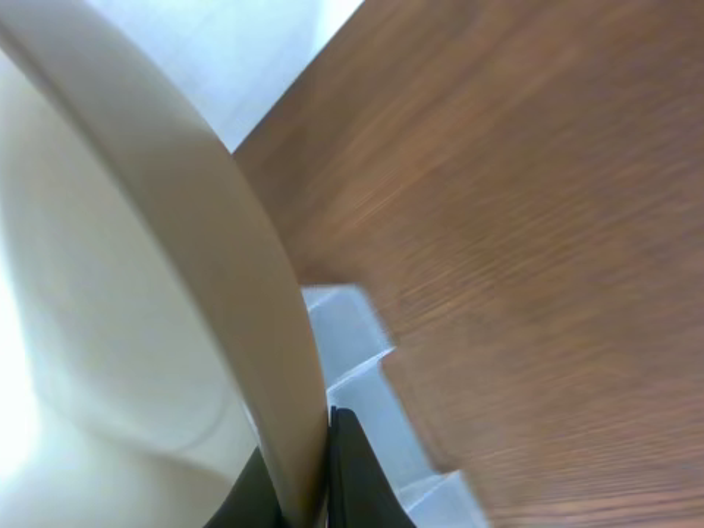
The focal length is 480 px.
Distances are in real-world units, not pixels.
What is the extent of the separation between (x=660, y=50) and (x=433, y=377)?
250 mm

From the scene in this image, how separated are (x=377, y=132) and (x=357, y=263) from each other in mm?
108

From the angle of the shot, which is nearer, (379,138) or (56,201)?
(56,201)

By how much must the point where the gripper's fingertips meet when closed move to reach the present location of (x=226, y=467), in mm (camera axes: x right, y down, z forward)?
(-26, 24, 40)

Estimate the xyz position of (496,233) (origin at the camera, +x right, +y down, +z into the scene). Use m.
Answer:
(0.097, -0.020, 0.335)

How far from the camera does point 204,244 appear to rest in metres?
0.067

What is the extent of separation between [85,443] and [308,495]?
12.4 cm

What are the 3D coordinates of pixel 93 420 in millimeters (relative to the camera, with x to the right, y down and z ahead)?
(-86, 52, 150)

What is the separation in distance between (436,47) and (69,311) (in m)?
0.303

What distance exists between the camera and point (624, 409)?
11.92 inches

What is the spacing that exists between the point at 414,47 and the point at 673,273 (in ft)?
0.729

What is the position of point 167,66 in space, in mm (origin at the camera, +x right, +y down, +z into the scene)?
(-137, -147, 341)

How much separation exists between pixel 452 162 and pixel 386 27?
0.118 meters

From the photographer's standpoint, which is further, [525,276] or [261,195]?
[261,195]

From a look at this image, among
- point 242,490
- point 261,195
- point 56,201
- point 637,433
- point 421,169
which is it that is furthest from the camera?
point 261,195

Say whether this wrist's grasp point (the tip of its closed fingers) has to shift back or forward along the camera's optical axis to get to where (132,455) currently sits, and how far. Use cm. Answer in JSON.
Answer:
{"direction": "forward", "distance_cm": 5.3}

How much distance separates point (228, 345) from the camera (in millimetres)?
64

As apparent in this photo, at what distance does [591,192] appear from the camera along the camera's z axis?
298mm

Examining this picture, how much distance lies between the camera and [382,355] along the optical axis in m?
0.400

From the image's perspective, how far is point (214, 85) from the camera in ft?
1.257

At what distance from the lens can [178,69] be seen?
348 mm

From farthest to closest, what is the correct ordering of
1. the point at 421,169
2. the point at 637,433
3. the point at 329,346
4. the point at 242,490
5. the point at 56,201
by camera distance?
1. the point at 329,346
2. the point at 421,169
3. the point at 637,433
4. the point at 56,201
5. the point at 242,490

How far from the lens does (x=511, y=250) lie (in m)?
0.330

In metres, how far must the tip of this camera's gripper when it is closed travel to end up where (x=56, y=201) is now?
0.093

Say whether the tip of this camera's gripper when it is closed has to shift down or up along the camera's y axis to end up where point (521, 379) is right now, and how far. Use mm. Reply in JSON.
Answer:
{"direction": "down", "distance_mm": 44}

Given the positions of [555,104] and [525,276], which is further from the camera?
[525,276]

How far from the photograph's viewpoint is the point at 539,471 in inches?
13.25
